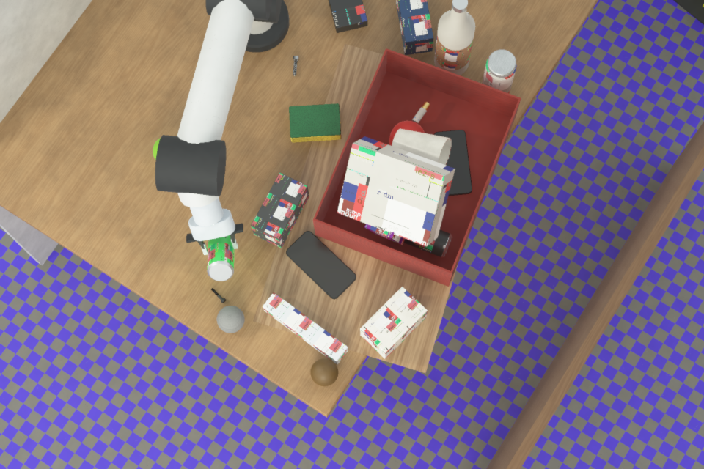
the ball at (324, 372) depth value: 8.9 ft.
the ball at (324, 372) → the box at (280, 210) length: 1.1 ft.
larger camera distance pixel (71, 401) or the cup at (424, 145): Pixel (71, 401).
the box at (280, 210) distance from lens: 9.1 ft.
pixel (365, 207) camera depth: 8.9 ft.
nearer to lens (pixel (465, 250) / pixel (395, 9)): Pixel (395, 9).
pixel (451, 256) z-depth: 9.2 ft.
